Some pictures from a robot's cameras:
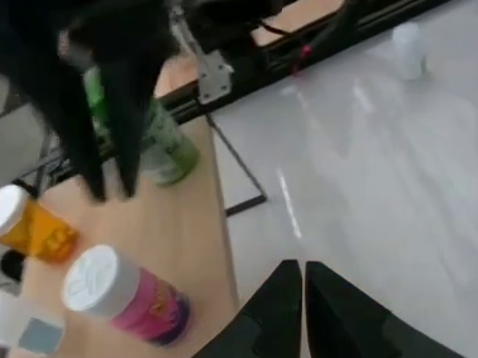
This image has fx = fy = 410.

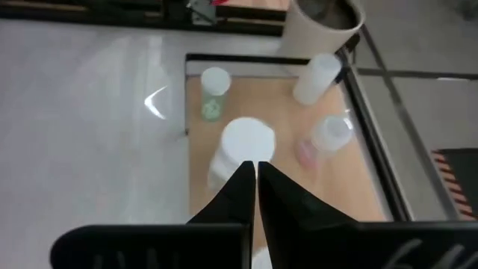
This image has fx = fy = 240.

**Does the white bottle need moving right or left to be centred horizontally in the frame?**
left

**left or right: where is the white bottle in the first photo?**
right

